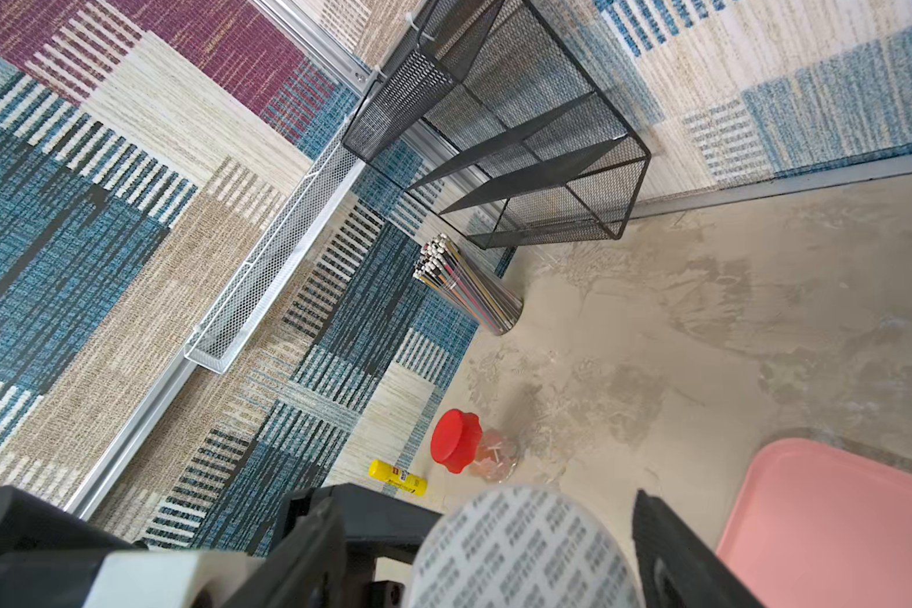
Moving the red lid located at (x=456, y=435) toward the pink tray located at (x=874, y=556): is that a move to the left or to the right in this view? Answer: right
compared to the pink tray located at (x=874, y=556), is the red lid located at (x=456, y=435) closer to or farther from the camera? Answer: farther
